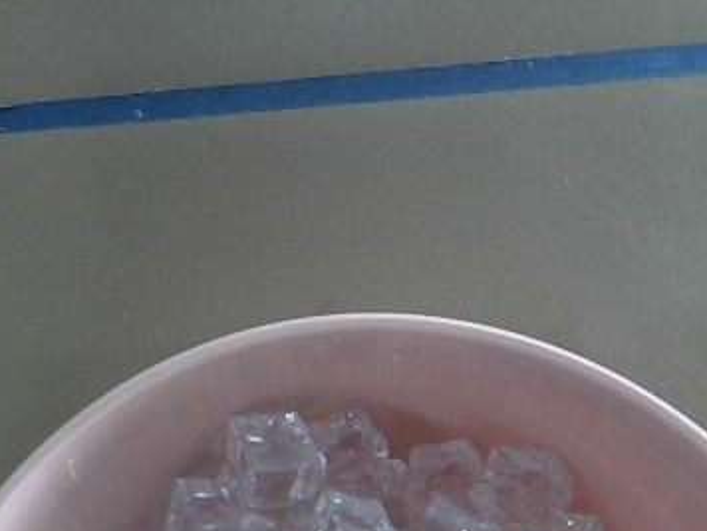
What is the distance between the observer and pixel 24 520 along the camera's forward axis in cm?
19.6

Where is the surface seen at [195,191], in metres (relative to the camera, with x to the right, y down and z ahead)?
(-0.052, -0.024, 0.303)

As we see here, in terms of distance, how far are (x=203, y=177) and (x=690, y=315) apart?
0.525 ft

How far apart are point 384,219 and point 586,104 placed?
75 mm

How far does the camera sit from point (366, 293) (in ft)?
0.972

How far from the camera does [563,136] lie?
0.306 meters

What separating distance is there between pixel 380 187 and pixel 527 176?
0.047 m

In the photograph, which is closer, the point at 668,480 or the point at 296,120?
the point at 668,480

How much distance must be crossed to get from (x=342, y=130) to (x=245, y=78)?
0.123 feet

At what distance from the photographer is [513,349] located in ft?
0.630

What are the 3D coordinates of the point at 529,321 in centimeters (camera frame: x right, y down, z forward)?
(5.5, 1.8, 29.5)

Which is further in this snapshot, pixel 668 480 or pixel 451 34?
pixel 451 34

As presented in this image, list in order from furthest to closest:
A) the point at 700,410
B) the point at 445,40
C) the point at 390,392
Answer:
the point at 445,40
the point at 700,410
the point at 390,392

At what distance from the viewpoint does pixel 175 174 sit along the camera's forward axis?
304 millimetres

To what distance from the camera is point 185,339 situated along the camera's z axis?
29.3 cm

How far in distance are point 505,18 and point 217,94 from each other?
9.8 cm

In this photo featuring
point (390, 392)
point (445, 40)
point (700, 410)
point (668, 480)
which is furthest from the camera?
point (445, 40)

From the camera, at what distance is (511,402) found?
0.217m

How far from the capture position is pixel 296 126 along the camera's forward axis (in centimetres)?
30.7

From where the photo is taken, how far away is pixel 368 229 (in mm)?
300

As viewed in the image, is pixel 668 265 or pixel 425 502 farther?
pixel 668 265

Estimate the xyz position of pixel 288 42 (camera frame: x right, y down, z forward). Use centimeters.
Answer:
(-2.2, -7.4, 31.3)

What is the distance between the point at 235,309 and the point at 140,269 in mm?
35
